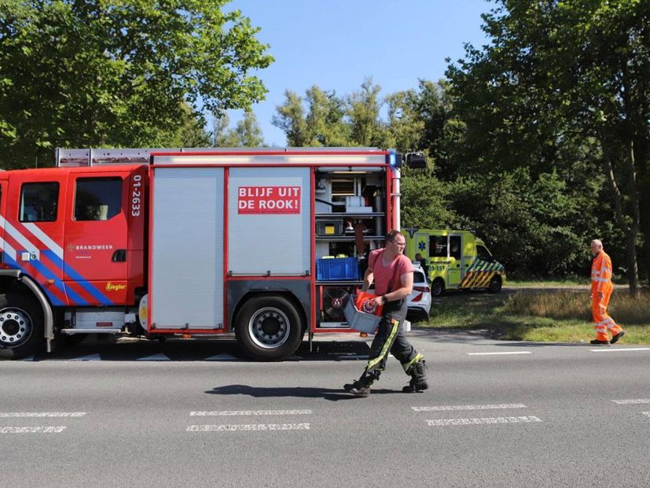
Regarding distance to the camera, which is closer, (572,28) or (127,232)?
(127,232)

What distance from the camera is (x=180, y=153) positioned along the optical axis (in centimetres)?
908

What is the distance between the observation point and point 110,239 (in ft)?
30.1

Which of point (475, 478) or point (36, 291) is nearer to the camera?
point (475, 478)

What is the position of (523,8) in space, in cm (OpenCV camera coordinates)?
(539, -641, 1699)

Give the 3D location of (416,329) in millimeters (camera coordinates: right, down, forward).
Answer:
(1987, 1840, 13498)

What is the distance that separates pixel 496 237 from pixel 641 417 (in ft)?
93.3

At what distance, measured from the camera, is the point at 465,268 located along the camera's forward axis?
911 inches

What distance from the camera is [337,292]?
9.09 meters

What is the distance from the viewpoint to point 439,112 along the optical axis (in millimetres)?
41995

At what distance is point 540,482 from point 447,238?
18754 millimetres

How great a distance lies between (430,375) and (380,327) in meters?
1.79

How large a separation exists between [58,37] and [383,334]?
16.4 m

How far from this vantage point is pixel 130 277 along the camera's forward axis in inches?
361

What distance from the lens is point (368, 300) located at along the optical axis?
669 cm

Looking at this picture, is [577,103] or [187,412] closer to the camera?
[187,412]

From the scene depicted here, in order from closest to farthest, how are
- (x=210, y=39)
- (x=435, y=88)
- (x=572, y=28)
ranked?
(x=572, y=28) < (x=210, y=39) < (x=435, y=88)

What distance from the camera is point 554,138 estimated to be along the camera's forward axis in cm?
1742

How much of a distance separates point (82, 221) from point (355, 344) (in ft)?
15.8

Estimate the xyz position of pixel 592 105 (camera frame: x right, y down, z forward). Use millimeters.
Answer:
(7038, -3631, 16408)

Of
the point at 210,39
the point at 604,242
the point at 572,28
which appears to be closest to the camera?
the point at 572,28

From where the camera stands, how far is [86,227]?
9.20 metres

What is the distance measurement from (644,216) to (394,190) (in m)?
16.1
